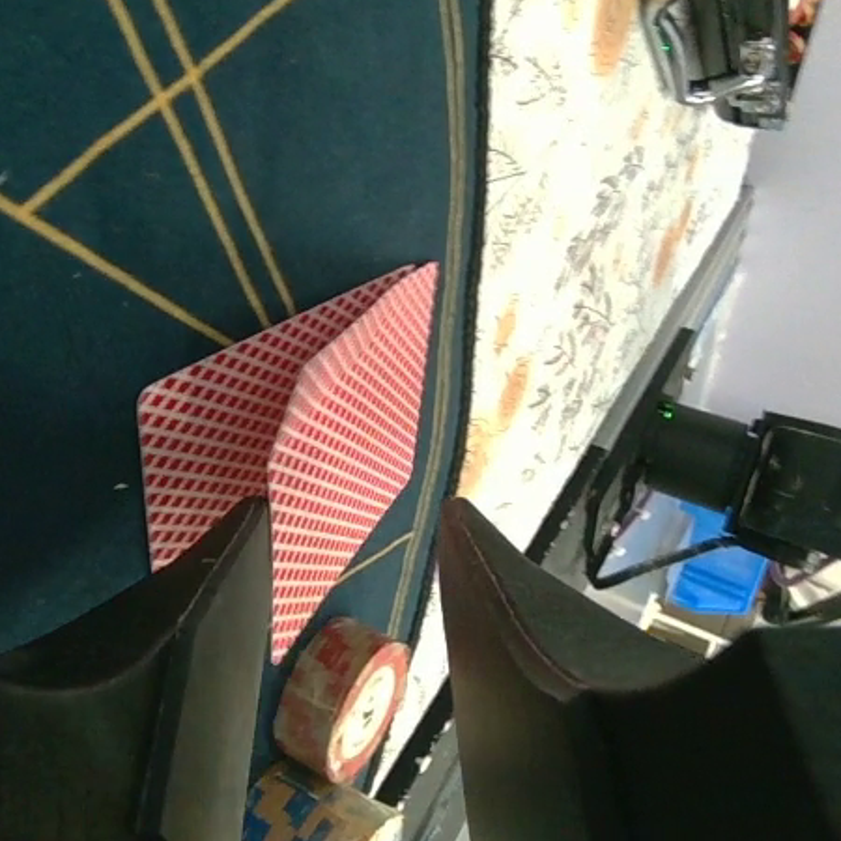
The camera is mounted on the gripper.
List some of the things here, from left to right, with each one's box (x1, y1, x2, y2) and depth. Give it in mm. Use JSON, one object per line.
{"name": "red checkered folded cloth", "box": [136, 264, 437, 663], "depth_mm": 165}
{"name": "tape roll", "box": [275, 617, 409, 783], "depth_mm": 201}

